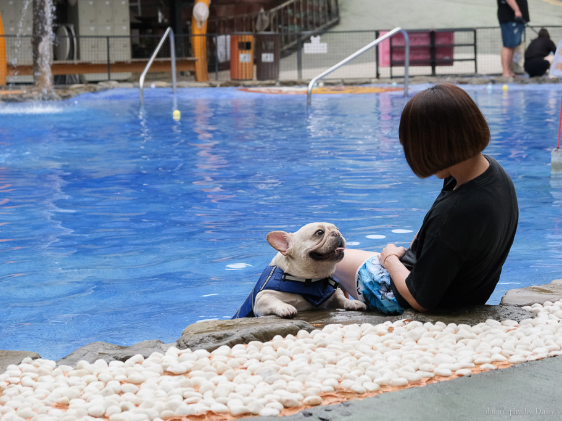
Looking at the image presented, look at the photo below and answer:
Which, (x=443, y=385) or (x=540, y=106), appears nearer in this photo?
(x=443, y=385)

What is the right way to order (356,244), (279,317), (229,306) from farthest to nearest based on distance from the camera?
1. (356,244)
2. (229,306)
3. (279,317)

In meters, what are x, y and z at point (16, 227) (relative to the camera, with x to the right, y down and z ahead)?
(-2.53, 0.16, 6.73)

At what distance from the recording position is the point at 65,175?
908 centimetres

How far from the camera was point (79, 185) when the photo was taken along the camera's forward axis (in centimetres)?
846

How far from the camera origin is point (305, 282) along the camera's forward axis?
373cm

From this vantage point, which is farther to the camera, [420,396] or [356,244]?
[356,244]

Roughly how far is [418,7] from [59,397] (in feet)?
103

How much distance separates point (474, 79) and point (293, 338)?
726 inches

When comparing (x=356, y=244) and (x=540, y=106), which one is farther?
(x=540, y=106)

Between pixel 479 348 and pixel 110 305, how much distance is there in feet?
9.14

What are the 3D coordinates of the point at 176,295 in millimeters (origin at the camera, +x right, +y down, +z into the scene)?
(-751, 613, 5073)

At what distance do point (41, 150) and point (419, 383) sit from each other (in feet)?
32.1

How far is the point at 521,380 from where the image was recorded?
8.48 ft

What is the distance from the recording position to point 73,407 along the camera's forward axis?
251 cm

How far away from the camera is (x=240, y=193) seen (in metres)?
7.92

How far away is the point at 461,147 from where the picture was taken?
299 centimetres

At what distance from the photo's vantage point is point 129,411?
2.44 meters

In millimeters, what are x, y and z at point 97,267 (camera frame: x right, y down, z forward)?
(-1449, 449, 5561)

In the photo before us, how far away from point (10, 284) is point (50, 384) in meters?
2.72

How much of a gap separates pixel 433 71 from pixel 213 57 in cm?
805

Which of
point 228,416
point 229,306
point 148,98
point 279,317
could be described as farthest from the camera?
point 148,98

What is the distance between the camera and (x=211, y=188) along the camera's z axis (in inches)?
324
